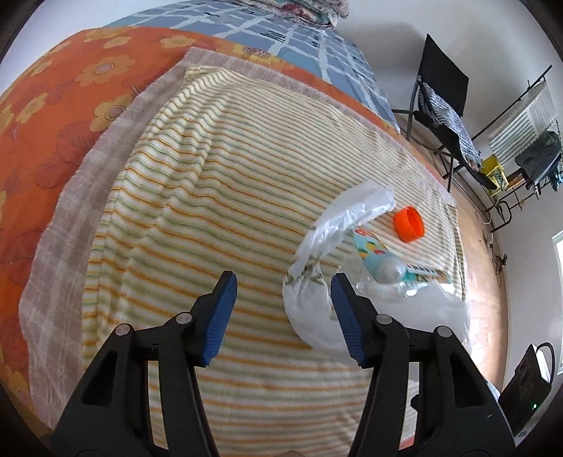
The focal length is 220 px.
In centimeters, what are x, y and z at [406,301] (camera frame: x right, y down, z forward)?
(8.4, 5.3, 12.2)

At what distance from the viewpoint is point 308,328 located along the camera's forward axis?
0.437 feet

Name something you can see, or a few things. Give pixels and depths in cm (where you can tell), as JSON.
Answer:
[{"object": "orange flowered bed", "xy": [52, 105]}, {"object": "bottle", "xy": [391, 270], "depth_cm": 12.5}, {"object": "clothes rack", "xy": [528, 140]}, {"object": "bag", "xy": [316, 309], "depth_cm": 13.9}]

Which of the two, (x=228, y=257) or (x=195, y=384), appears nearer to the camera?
(x=195, y=384)

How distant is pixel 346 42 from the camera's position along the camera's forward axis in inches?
38.30

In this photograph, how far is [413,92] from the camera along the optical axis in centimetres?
95.3

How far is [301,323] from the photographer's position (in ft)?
0.44

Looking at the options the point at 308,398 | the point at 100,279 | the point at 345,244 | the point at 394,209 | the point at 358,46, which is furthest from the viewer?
the point at 358,46

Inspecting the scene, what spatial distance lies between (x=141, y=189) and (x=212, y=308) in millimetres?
114

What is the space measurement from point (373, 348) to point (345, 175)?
21.2cm

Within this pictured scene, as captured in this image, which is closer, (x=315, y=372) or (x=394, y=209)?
(x=315, y=372)

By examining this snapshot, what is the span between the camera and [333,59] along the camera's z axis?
1.933 feet

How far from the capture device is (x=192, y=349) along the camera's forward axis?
0.06 m

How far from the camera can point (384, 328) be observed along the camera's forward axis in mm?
68

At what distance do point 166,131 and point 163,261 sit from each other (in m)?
0.12

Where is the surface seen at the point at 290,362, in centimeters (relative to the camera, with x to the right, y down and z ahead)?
(0.6, 10.5, 13.7)

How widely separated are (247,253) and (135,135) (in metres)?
0.15

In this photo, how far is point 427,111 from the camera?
2.719ft
